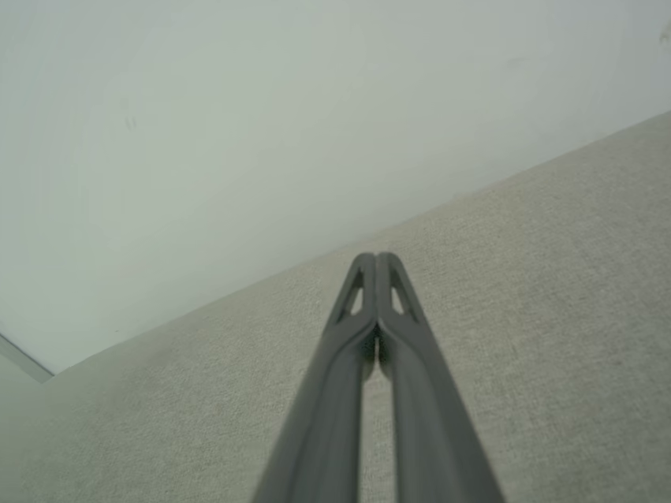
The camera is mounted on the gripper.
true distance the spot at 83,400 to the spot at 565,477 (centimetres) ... 52
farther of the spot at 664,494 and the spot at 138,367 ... spot at 138,367
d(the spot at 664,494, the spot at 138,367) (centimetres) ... 50
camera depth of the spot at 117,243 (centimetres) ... 74
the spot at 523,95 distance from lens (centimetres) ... 51
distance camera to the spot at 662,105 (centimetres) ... 49
